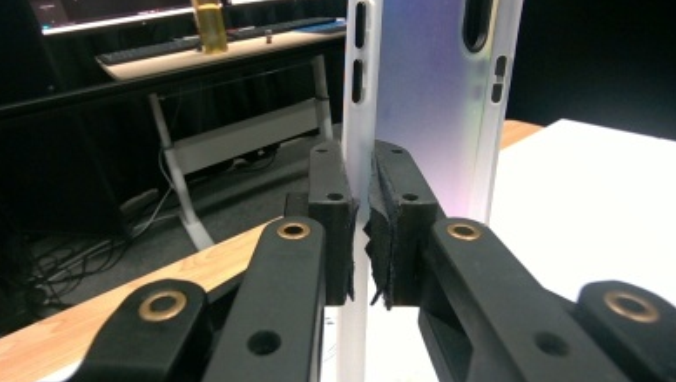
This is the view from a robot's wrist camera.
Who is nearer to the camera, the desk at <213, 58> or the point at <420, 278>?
The point at <420, 278>
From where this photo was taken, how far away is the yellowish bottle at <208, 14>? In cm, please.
About 106.0 centimetres
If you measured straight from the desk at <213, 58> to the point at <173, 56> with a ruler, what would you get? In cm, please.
About 19.7 centimetres
